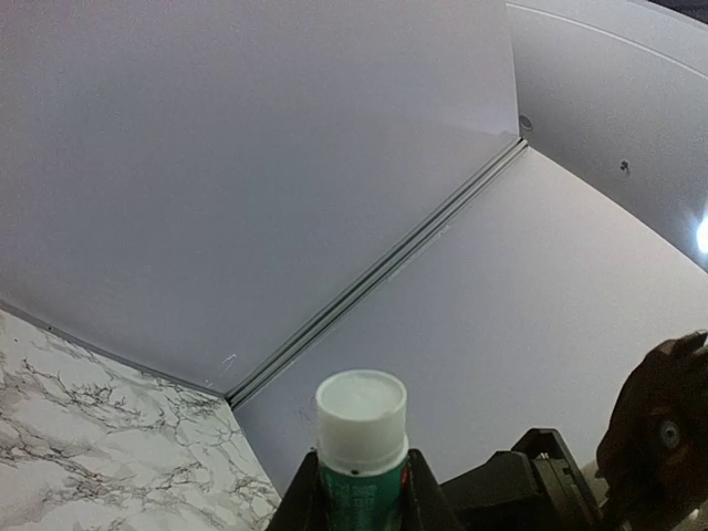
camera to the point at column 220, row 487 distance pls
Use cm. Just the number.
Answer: 49.2
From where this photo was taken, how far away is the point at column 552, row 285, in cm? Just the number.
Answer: 68.6
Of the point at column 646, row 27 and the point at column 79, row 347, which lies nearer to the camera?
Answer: point at column 79, row 347
